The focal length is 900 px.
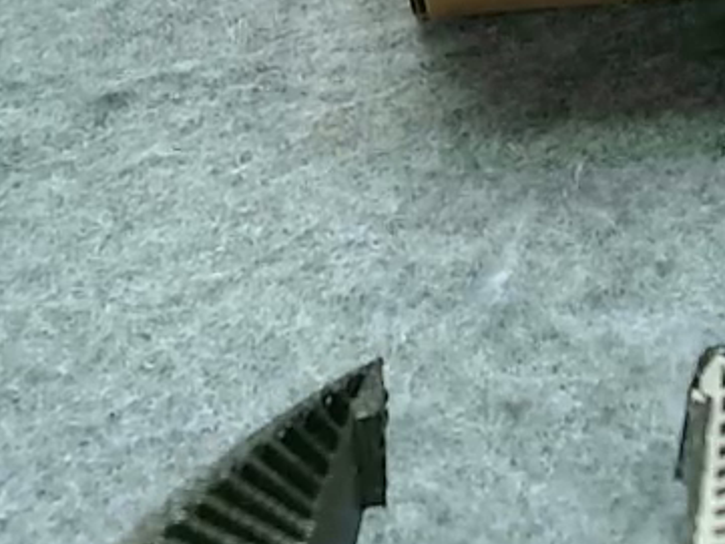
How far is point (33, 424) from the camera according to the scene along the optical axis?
0.563ft

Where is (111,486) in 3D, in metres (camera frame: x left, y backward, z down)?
(0.044, -0.165, 0.038)

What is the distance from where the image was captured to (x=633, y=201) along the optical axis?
16.2 centimetres

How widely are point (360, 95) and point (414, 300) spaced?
0.147 ft

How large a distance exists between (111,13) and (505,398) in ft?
0.391

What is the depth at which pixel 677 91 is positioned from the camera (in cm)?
16.8

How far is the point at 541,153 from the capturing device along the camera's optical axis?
169mm

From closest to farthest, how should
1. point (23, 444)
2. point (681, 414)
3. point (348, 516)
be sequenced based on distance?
point (348, 516), point (681, 414), point (23, 444)

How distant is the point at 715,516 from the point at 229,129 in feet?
0.405

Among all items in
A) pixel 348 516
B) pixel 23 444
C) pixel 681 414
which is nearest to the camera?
pixel 348 516

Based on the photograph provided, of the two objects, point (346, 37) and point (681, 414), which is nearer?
point (681, 414)

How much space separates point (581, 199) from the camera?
0.164 metres

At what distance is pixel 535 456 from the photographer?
15.1 cm

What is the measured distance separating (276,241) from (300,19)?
1.96 inches

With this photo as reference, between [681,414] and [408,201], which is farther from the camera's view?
[408,201]

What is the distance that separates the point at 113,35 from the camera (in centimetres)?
19.8

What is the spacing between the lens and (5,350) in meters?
0.178

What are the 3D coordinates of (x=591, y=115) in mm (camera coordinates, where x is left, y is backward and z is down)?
(-44, -170, -30)

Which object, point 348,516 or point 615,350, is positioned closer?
point 348,516

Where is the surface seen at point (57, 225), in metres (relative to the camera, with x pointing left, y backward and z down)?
(0.060, -0.185, -0.009)

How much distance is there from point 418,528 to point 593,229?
6.1cm

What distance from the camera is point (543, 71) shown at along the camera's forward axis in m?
0.175

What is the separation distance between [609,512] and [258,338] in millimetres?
69
